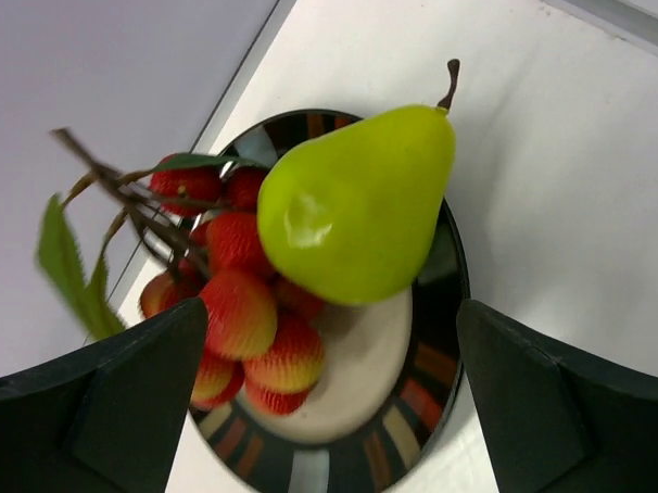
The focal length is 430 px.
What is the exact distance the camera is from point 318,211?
161 millimetres

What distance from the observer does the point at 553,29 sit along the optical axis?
0.195m

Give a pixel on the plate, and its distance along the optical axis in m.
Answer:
(432, 371), 0.194 m

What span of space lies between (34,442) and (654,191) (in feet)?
0.684

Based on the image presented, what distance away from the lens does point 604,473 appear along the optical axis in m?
0.068

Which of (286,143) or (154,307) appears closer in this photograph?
(154,307)

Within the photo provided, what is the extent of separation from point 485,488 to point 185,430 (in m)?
0.230

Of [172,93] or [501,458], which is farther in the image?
[172,93]

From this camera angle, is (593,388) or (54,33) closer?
(593,388)

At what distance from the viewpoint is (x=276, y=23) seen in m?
0.316

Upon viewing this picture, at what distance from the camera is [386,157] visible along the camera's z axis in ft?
0.535

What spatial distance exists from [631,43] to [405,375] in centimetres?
17.5

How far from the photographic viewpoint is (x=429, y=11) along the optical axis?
0.765ft

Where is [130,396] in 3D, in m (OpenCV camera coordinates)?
(-0.045, 0.034, 0.096)

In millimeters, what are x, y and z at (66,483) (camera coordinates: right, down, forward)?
(-46, 41, 74)

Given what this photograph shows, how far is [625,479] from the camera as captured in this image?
63 mm

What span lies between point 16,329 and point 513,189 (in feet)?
1.421

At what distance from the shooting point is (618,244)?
6.79 inches
